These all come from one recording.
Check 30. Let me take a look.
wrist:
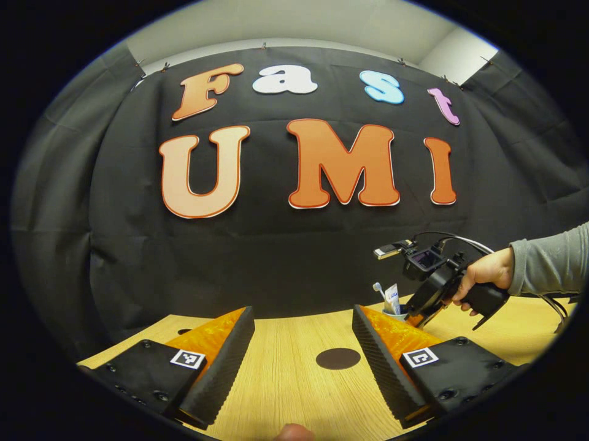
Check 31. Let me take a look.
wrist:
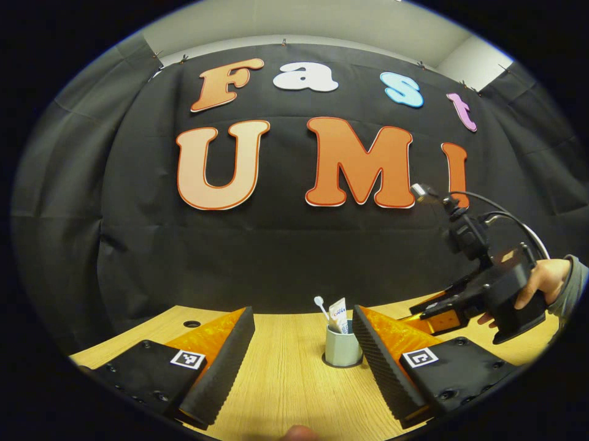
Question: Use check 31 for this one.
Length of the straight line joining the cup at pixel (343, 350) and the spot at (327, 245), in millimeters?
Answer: 343 mm

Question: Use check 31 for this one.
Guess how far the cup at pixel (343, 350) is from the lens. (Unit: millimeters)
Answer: 300 mm

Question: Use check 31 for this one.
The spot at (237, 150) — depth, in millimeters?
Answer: 559 mm

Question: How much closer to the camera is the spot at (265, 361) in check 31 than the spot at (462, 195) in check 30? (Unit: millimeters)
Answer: 274 mm

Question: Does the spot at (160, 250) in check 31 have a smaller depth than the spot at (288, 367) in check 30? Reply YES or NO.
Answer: NO

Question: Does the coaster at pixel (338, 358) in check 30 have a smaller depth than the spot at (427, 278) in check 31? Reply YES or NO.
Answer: YES

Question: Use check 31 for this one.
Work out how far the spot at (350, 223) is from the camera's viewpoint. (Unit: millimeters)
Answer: 568 mm

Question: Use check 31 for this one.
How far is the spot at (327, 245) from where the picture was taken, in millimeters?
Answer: 573 mm

